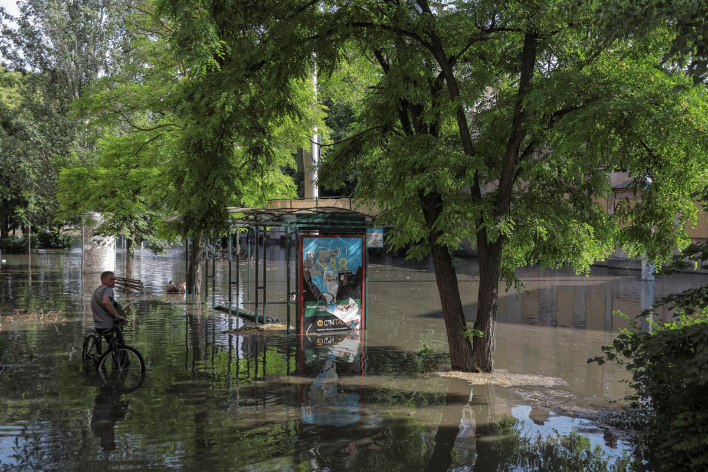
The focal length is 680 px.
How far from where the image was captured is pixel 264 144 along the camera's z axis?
12.1 metres

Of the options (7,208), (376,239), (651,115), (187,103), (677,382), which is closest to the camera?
(677,382)

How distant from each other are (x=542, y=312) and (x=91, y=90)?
15.5 m

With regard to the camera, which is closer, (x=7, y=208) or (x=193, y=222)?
(x=193, y=222)

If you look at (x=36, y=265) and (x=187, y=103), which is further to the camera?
(x=36, y=265)

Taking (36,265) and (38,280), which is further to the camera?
(36,265)

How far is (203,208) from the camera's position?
1148 cm

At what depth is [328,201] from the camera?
24609mm

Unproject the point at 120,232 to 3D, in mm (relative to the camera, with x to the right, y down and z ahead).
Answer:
(-8785, -122, 25625)

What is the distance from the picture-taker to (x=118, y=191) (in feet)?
74.7

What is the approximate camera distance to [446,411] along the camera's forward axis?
970 cm

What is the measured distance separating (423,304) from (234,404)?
47.5ft

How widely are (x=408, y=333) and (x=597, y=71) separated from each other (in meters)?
8.54

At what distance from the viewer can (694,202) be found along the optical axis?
12.1 meters

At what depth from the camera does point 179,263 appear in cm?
4591

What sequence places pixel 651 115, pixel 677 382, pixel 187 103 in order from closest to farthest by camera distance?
1. pixel 677 382
2. pixel 651 115
3. pixel 187 103

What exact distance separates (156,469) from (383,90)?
8181mm

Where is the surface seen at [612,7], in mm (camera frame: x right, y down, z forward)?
(2727, -2403, 7191)

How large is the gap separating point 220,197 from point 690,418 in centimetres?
768

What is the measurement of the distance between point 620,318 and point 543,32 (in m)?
11.7

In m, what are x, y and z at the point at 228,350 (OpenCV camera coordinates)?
(-2.61, 2.39, 14.19)

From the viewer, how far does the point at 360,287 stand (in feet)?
55.2

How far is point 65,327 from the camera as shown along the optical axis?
663 inches
